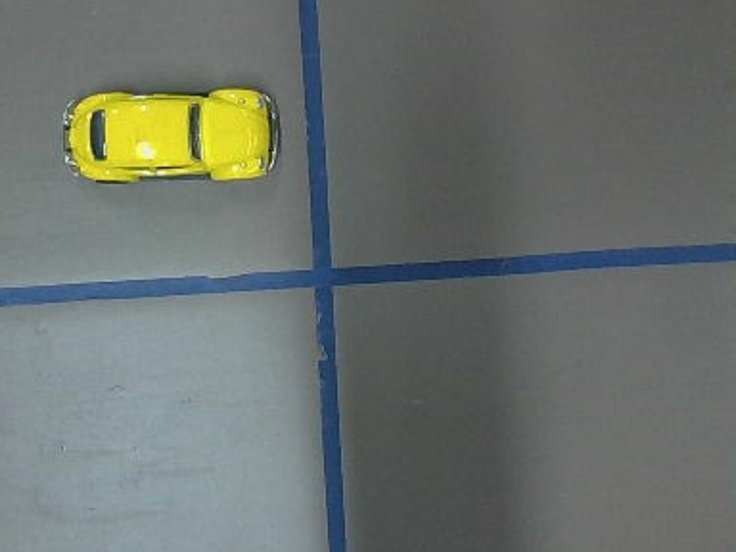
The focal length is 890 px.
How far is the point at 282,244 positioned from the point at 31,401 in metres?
0.167

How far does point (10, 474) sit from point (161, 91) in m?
0.232

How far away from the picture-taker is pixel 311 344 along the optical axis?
0.499m

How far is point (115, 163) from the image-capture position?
1.500ft

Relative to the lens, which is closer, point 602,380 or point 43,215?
point 43,215

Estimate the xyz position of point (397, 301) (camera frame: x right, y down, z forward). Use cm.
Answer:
(1.6, 1.4, 50.0)

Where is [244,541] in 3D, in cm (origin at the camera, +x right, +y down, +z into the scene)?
(-7.1, 15.2, 50.7)

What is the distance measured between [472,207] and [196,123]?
0.159 m

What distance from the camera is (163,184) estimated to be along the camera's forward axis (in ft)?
1.585

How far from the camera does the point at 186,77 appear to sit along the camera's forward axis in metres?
0.479

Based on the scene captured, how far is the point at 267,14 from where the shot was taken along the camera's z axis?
0.478 metres

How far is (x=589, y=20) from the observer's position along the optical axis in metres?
0.493

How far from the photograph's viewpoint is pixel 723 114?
0.505m

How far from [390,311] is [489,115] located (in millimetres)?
121

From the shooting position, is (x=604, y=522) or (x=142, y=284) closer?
(x=142, y=284)

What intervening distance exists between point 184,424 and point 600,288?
9.70 inches

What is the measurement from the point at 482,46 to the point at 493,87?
0.075 ft

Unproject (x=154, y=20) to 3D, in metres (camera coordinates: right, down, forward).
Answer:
(-0.116, -0.139, 0.474)

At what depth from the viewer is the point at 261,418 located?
50.0 cm

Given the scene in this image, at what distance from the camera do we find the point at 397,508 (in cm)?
51.2
